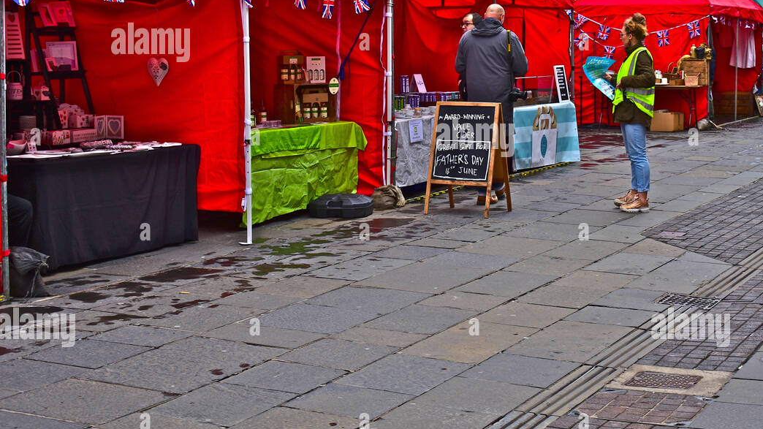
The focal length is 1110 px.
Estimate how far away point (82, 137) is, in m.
9.762
